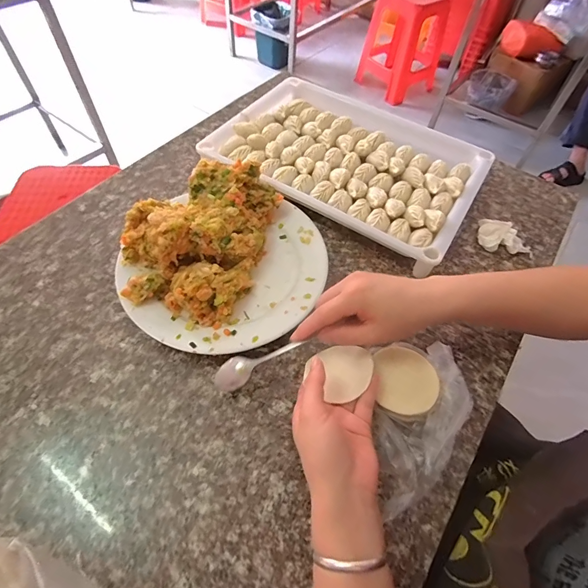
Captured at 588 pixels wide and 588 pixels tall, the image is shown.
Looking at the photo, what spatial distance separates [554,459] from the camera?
1.064 feet

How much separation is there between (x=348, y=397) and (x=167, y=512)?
0.625 feet

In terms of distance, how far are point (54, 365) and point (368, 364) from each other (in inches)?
13.08

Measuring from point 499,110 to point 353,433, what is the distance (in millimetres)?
2161

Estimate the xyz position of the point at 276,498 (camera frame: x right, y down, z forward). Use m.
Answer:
(-0.016, 0.186, 0.338)

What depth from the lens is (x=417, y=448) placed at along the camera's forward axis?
0.36m

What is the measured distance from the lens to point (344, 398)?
0.35 meters

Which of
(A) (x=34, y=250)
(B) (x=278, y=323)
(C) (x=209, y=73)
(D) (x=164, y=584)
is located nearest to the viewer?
(D) (x=164, y=584)

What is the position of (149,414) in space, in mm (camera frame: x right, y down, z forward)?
(-146, 122, 374)

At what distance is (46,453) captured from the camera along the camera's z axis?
0.35 meters

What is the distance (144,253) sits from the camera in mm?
434

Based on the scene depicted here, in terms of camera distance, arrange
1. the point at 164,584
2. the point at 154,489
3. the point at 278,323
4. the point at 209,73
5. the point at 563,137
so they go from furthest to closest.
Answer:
the point at 209,73 > the point at 563,137 > the point at 278,323 > the point at 154,489 > the point at 164,584

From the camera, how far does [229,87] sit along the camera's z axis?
228.7 cm

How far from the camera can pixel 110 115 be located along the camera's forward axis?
2.44 metres

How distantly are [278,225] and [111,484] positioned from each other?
0.34 metres

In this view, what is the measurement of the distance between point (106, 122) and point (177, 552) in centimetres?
275.2

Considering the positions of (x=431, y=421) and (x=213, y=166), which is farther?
(x=213, y=166)

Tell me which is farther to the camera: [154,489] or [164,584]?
[154,489]

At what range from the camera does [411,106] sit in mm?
2018

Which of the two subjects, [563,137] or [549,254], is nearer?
[549,254]

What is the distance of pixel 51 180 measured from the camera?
0.94 meters

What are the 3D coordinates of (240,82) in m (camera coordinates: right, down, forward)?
(-0.326, -1.311, 2.259)

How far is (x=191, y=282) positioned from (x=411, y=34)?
6.533 feet
